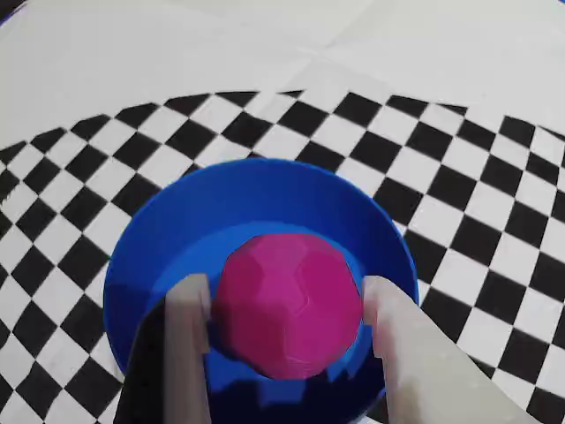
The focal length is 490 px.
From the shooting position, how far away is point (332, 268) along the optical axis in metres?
0.119

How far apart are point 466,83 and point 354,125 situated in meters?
0.078

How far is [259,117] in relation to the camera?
24.1cm

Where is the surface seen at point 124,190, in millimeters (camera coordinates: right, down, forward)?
(-91, -9, 214)

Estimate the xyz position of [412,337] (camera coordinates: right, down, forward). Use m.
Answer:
(0.019, 0.026, 0.094)

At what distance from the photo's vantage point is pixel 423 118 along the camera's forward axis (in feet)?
0.798

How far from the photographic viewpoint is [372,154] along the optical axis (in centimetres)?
22.9

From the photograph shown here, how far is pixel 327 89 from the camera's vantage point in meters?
0.254

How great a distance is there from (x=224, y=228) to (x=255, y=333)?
9.7 centimetres

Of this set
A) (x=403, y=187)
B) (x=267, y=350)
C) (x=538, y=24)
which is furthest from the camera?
(x=538, y=24)

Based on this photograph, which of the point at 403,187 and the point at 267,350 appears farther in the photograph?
the point at 403,187

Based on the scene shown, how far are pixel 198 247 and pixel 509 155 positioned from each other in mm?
158

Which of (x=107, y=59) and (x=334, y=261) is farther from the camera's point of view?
(x=107, y=59)

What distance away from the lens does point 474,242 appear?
203mm

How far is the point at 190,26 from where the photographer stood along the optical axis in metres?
0.290

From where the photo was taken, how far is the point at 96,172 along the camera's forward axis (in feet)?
0.720

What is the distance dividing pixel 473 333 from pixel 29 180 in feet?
0.755
